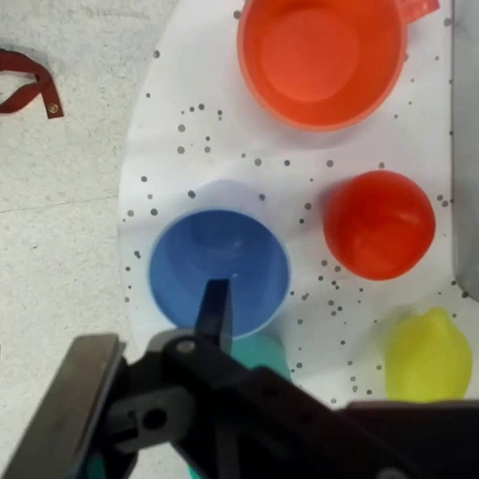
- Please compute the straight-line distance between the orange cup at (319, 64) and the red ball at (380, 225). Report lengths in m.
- Around 0.072 m.
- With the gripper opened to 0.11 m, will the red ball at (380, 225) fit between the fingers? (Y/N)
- Y
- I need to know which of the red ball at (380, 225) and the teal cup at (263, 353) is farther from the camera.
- The teal cup is more distant.
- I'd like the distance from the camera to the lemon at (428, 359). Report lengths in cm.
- 21.1 cm.
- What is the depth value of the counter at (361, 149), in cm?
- Around 21.6 cm.
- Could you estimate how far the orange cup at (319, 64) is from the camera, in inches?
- Around 8.0 in.
